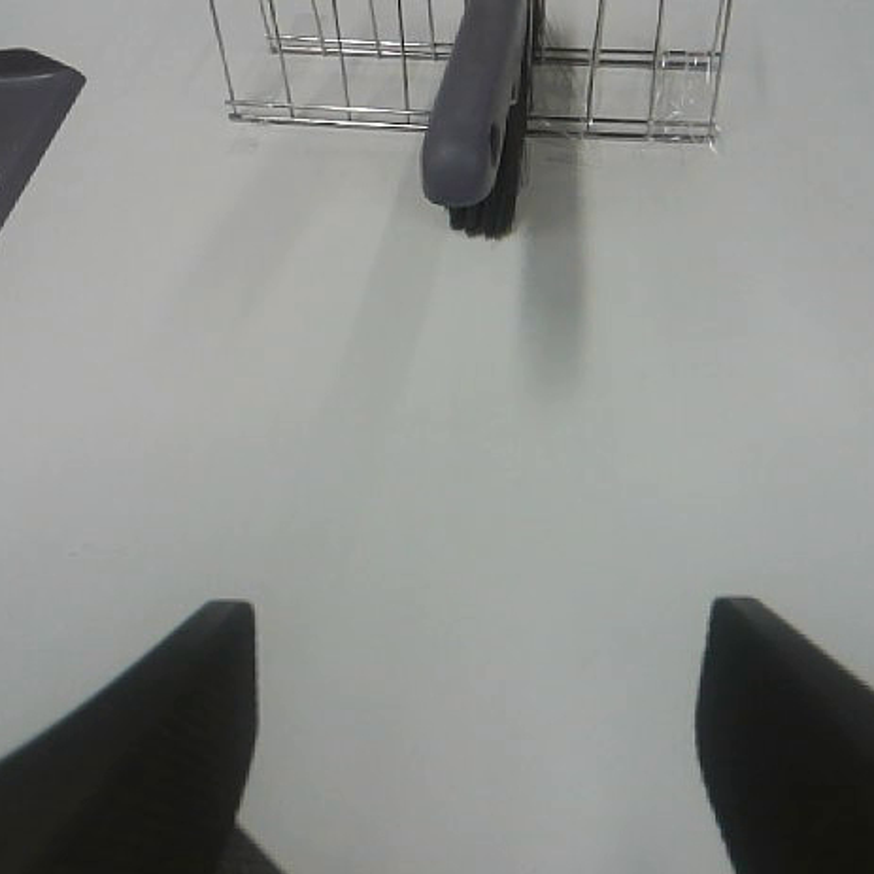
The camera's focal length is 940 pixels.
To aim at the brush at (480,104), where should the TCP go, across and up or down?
0 in right and 2 in up, then it's aligned.

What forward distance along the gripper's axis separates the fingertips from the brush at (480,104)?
That'd be 11 in.

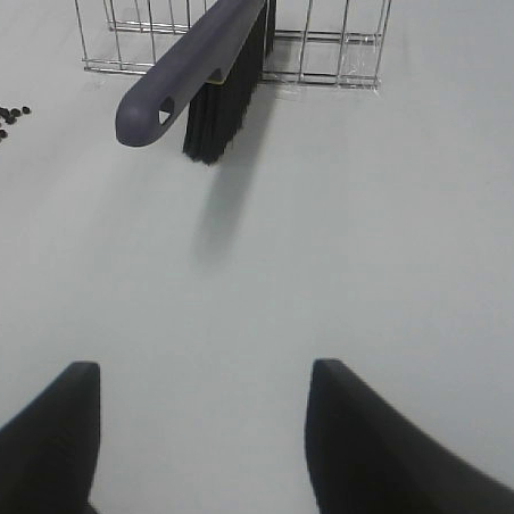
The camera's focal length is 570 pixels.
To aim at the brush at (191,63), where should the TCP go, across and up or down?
0 in left and 2 in up, then it's aligned.

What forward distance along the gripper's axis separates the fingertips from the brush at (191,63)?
That'd be 11 in.

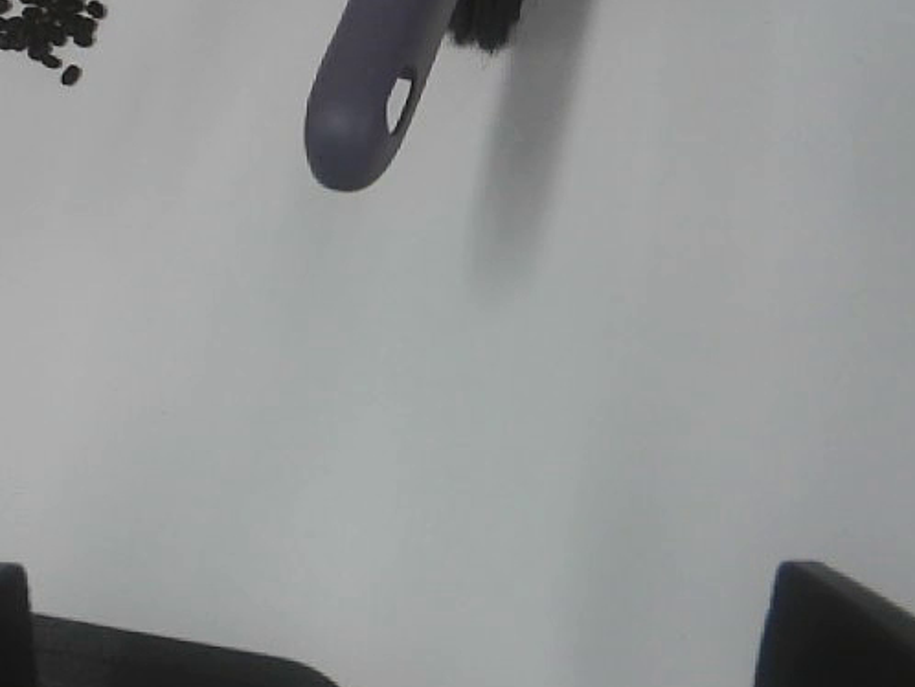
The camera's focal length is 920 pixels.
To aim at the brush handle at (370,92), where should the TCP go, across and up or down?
0 in left and 2 in up, then it's aligned.

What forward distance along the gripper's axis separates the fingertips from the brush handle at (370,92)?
That'd be 7 in.

